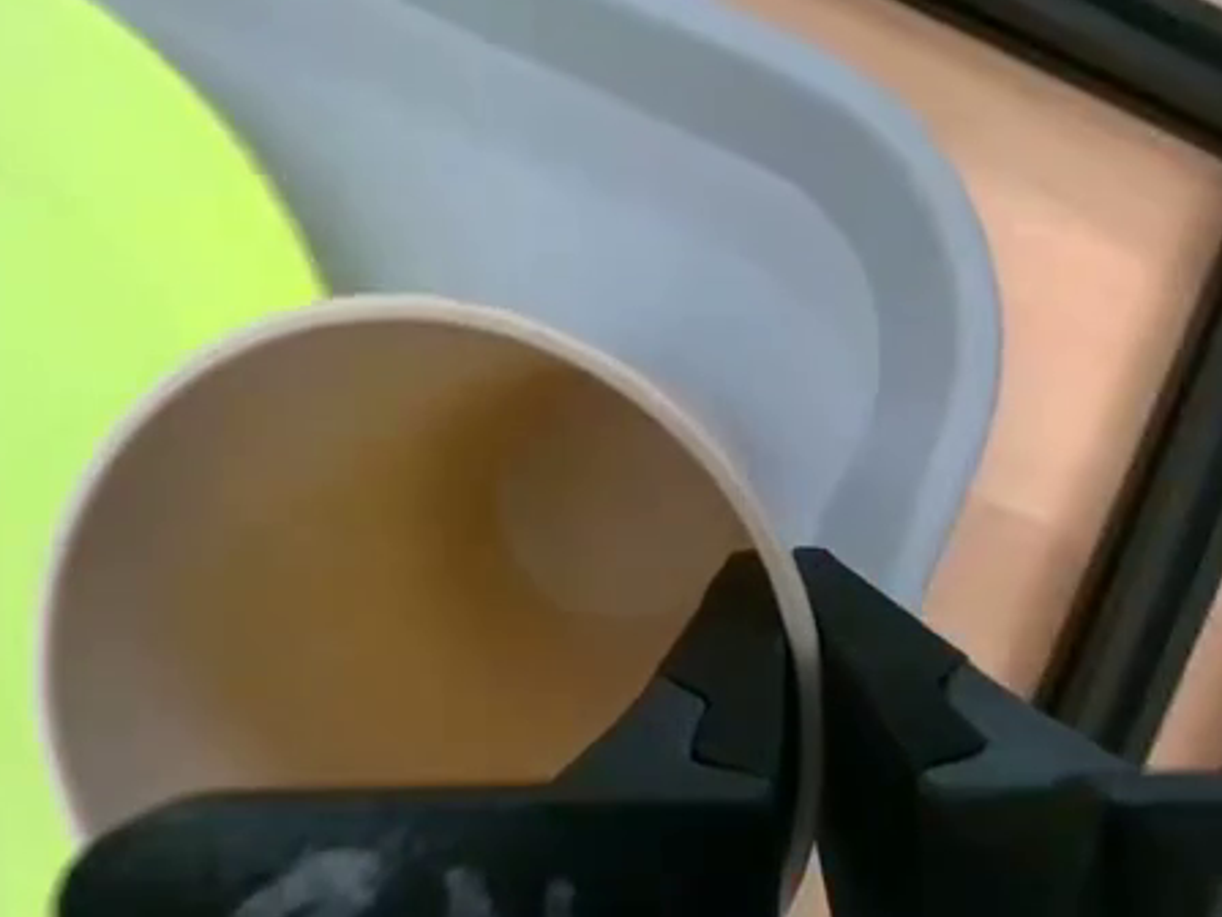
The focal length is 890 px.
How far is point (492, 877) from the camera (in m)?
0.033
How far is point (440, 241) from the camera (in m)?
0.195
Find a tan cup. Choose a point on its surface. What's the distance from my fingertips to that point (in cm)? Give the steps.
Where the fingertips would meet: at (785, 594), depth ≈ 10.9 cm
Tan cup: at (410, 519), depth ≈ 14.7 cm
Forward = object depth - fingertip depth = 14.7 - 10.9 = 3.8 cm
Right of the fingertips ≈ -5.8 cm
Down from the fingertips ≈ -0.6 cm
Total distance = √(forward² + right² + down²) = √(3.8² + (-5.8)² + (-0.6)²) = 7.0 cm
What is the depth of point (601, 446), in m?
0.165
